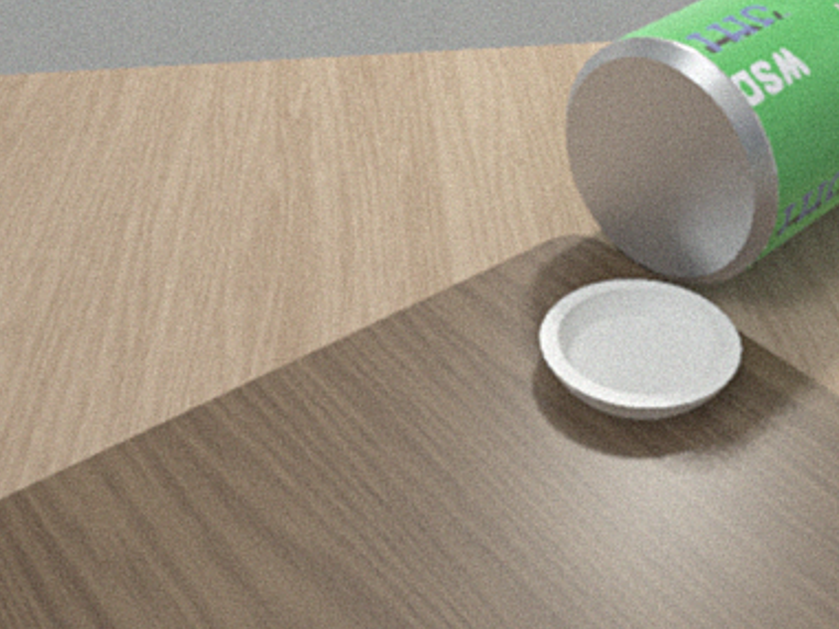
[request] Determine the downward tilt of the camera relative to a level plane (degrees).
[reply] 38 deg.
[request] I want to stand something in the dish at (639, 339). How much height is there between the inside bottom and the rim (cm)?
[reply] 0.7 cm.
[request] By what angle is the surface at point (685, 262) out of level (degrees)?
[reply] 90 deg.
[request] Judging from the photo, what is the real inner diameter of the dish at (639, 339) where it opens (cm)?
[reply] 4.4 cm.
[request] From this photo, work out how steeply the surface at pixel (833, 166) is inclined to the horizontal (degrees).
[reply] 85 deg.
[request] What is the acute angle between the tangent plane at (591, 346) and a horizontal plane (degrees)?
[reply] 0 deg.
